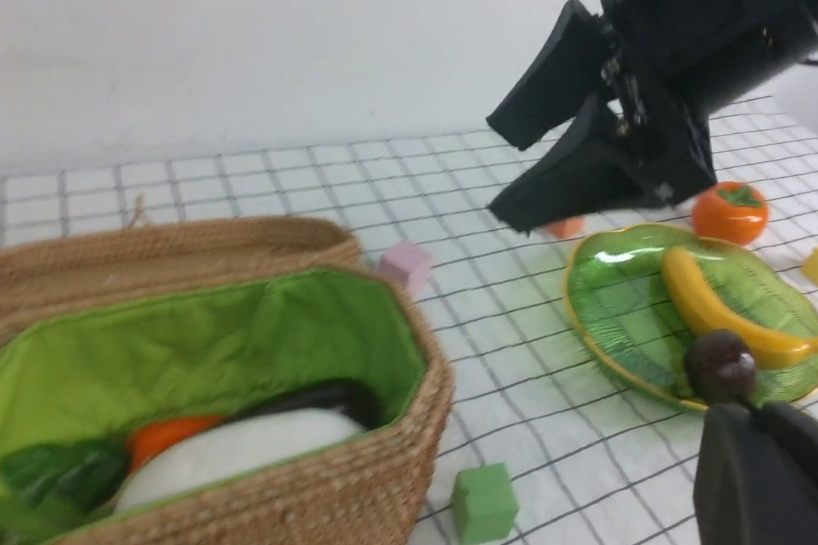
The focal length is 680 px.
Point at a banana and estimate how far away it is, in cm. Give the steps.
Location: (779, 349)
Endpoints: (662, 273), (802, 360)
Span in pixels = √((802 - 662)² + (360 - 273)²) = 165 px
Actual span ≈ 14.7 cm
Depth = focal length · actual span / span in pixels = 680 · 14.7 / 165 = 60.6 cm
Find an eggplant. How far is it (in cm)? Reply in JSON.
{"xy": [345, 396], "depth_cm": 44.0}
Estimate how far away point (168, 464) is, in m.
0.339
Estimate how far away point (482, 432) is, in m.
0.523
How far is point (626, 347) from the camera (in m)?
0.617
